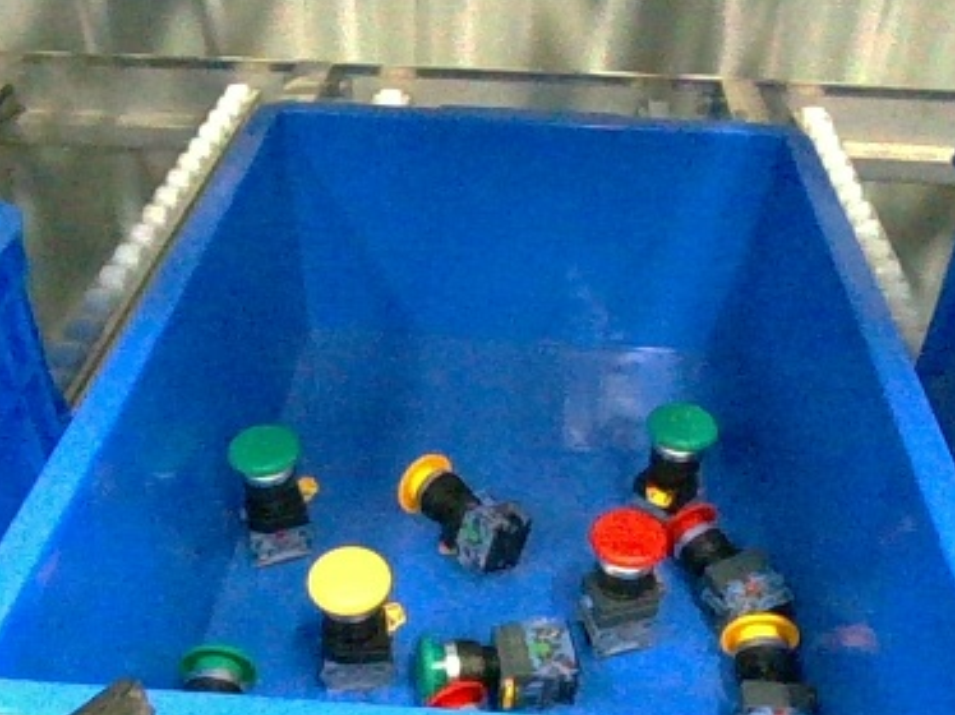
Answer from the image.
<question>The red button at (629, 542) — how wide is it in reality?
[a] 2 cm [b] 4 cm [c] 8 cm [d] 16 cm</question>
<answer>b</answer>
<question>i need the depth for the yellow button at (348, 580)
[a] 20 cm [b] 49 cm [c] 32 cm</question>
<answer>b</answer>
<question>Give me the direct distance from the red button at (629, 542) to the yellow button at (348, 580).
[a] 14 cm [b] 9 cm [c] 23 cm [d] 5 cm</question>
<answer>a</answer>
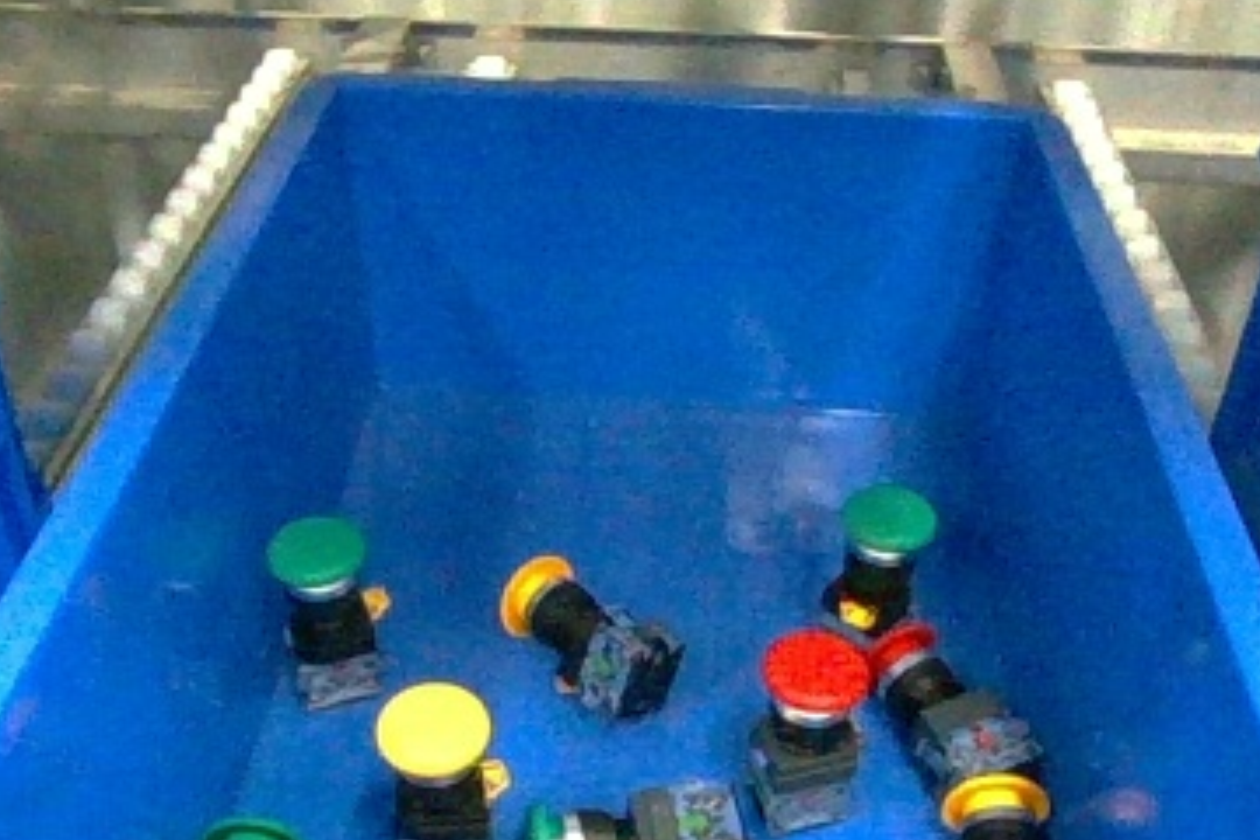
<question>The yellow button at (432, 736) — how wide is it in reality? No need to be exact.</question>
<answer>4 cm.</answer>
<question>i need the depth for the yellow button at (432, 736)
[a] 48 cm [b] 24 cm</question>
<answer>a</answer>
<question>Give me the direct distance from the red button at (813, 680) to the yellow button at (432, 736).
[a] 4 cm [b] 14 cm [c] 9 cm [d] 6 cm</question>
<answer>b</answer>
